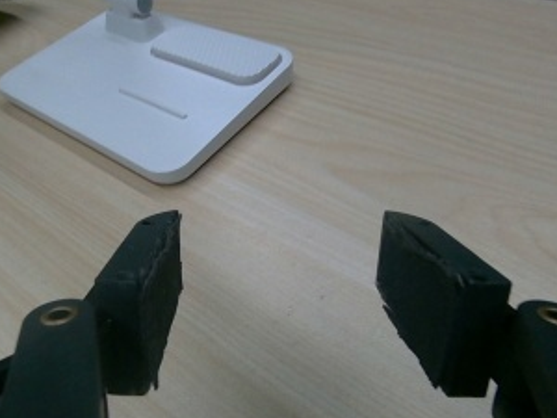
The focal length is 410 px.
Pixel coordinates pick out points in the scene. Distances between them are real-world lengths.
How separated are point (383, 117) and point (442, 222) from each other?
0.252 ft

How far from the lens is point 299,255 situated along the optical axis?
176mm

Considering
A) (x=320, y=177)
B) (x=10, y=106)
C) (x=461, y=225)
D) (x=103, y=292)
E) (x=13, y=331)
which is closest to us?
(x=103, y=292)

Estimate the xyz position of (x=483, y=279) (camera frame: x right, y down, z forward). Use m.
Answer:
(0.034, 0.012, 0.071)

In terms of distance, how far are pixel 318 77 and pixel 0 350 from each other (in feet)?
0.742

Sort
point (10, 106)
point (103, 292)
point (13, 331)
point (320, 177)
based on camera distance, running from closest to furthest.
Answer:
1. point (103, 292)
2. point (13, 331)
3. point (320, 177)
4. point (10, 106)

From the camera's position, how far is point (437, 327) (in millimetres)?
76

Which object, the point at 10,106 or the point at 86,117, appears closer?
the point at 86,117

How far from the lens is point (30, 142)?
0.230m

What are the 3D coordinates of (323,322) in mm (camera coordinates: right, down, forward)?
(17, 44, 156)

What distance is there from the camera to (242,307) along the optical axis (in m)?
0.161

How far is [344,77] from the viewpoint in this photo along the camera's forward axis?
263mm

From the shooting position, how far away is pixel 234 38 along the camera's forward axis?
263 mm

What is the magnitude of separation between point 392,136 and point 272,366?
14.0 centimetres

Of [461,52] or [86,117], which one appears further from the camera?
[461,52]

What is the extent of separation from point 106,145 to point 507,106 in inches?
8.78

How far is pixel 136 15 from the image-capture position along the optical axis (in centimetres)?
26.5

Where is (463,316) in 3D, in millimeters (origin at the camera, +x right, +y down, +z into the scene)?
(31, 18, 71)

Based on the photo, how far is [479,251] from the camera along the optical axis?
0.176m

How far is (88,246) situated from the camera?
181 mm

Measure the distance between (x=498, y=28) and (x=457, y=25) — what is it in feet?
0.087

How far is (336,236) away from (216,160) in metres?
0.078
